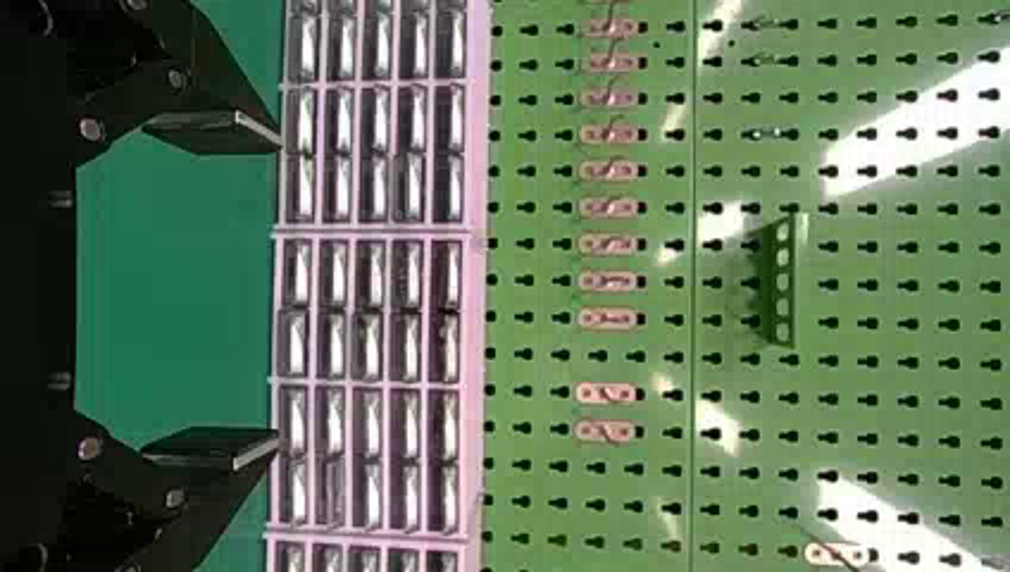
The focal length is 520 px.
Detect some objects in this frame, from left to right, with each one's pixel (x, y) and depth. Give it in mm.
pink pegboard hook: [587, 430]; 682 mm
pink pegboard hook: [589, 394]; 684 mm
green pegboard: [768, 325]; 652 mm
green holder with holes: [775, 260]; 643 mm

